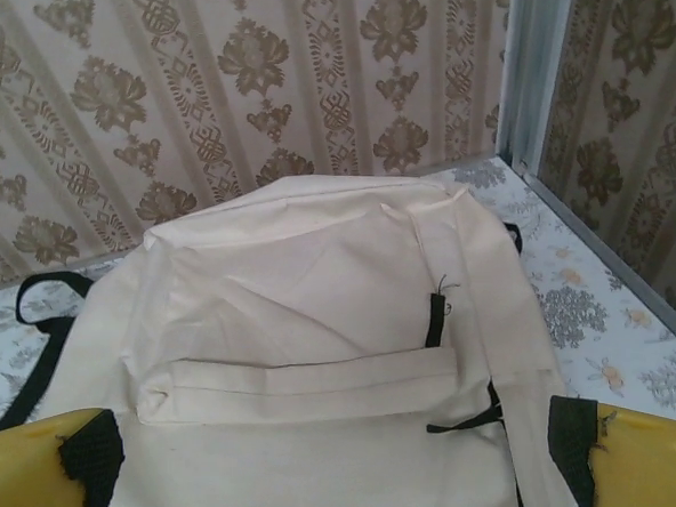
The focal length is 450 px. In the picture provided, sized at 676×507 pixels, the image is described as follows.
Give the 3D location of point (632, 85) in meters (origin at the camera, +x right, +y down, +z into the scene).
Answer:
(0.249, -0.142, 0.377)

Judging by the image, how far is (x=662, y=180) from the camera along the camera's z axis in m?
0.372

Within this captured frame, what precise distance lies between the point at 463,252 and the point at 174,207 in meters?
0.324

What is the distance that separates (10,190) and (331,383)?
388mm

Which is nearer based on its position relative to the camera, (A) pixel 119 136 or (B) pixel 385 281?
(B) pixel 385 281

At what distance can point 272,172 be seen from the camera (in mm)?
513

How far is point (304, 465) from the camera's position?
0.303 metres

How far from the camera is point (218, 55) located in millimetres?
417

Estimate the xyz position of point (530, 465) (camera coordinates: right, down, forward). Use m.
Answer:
(0.122, 0.134, 0.281)

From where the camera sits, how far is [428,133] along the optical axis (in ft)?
1.737

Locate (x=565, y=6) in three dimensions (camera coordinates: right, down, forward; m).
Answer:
(0.216, -0.234, 0.422)

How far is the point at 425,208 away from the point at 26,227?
431 millimetres

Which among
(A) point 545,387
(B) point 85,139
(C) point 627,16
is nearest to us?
(A) point 545,387

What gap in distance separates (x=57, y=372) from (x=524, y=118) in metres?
0.530

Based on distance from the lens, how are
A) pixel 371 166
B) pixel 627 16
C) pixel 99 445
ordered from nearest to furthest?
pixel 99 445 < pixel 627 16 < pixel 371 166

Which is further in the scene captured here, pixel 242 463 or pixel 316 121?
pixel 316 121

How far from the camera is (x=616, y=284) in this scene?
0.372m

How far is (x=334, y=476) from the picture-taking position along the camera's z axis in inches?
11.62

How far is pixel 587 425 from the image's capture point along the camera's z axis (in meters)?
0.083

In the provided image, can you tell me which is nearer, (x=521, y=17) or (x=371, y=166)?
(x=521, y=17)

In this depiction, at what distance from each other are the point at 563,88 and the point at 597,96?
5.2 centimetres

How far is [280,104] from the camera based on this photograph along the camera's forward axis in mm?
462

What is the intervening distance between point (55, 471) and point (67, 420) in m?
0.011
